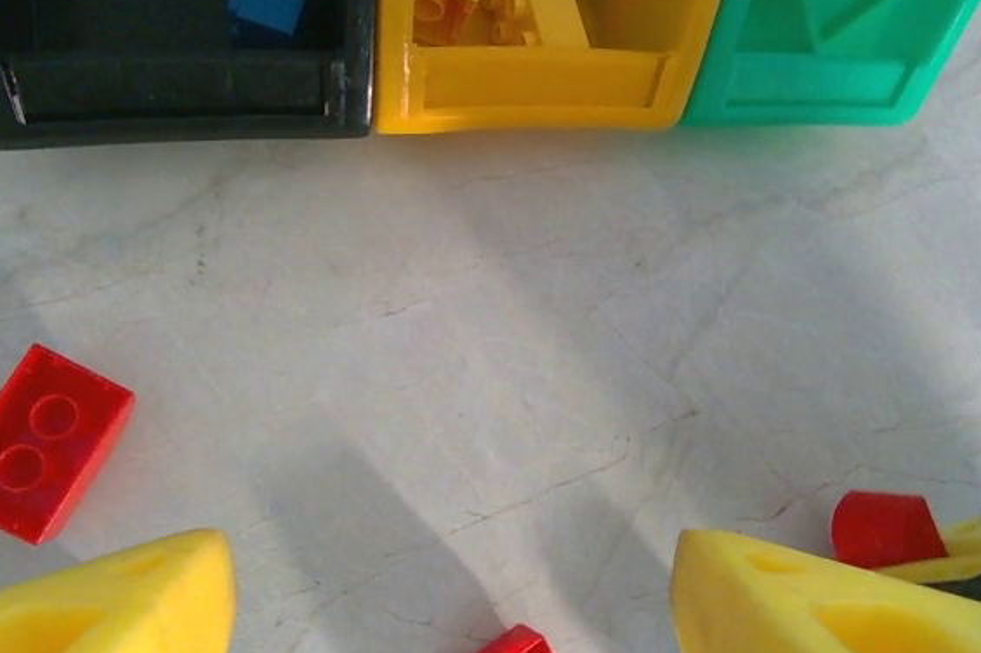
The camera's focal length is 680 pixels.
Would the black bin at x=79, y=21 survive a crop that discards the right half of the image?
Yes
If the centre marker had to be moved to sit on the black bin at x=79, y=21, should the marker go right or left?
Left
